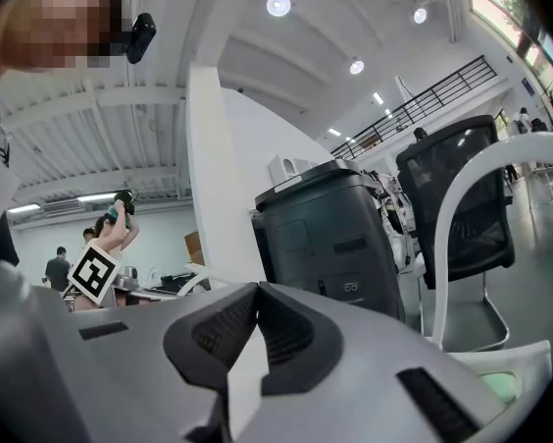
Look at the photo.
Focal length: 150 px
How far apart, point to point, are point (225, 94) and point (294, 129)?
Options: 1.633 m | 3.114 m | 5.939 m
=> 1.633 m
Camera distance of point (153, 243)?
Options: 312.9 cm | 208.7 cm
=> 312.9 cm
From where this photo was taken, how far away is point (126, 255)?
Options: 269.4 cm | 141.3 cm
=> 269.4 cm
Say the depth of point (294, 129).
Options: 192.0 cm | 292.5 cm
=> 292.5 cm
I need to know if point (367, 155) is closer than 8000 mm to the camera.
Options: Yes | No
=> Yes
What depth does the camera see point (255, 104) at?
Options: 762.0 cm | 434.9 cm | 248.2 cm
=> 248.2 cm
